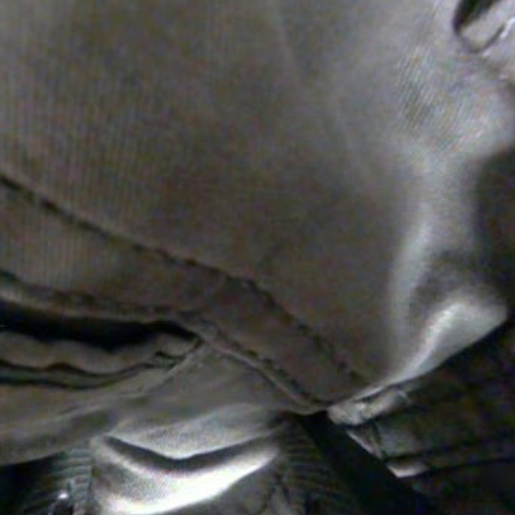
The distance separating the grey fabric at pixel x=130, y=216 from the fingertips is 5 centimetres.
